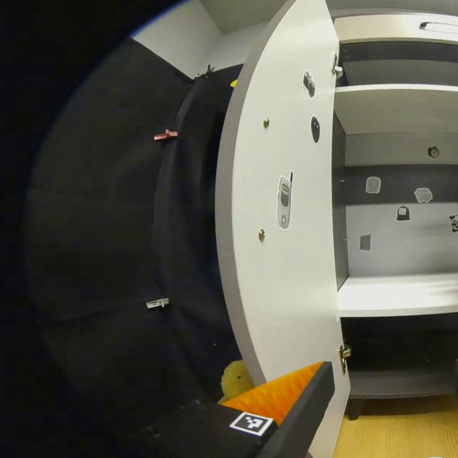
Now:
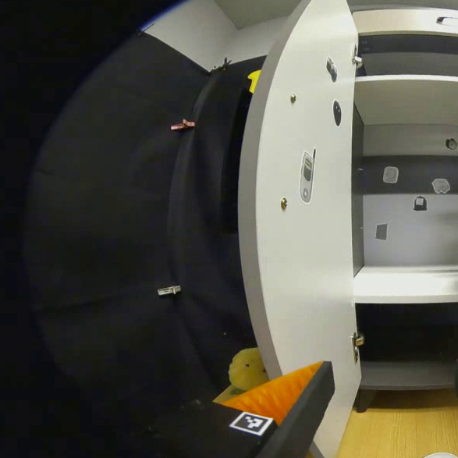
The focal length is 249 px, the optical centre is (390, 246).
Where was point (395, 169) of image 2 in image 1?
[378, 179]
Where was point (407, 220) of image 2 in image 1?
[390, 230]
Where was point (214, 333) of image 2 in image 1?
[204, 345]
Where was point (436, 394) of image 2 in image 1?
[426, 401]
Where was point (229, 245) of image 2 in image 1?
[214, 257]
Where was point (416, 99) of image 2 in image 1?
[397, 108]
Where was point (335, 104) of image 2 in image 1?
[313, 119]
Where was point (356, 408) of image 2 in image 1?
[347, 416]
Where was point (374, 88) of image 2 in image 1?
[354, 98]
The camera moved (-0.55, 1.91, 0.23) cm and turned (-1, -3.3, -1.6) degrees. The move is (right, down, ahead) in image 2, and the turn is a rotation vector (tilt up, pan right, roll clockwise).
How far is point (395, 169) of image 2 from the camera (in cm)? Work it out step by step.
In image 1: (378, 179)
Lens distortion: too large to triangulate
Depth by eye ≈ 63.0 cm
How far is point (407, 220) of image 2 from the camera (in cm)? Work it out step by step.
In image 1: (390, 230)
Lens distortion: small
With the camera's turn undone = (390, 230) rotated by (1, 3.3, 1.6) degrees = (405, 226)
Parallax in y = 226 - 220 = 6 px, too small to triangulate
Depth by eye ≈ 65.2 cm
